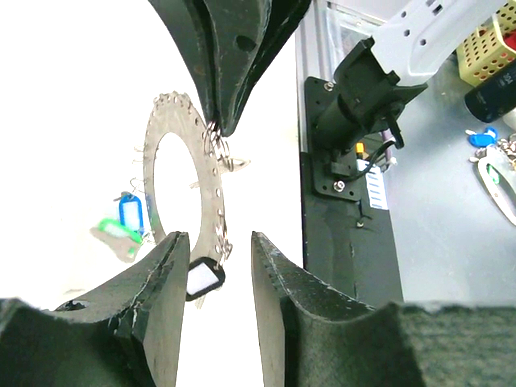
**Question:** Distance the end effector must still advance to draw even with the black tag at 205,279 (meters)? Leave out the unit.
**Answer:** 0.012

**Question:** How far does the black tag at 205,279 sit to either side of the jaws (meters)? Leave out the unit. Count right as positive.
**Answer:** -0.008

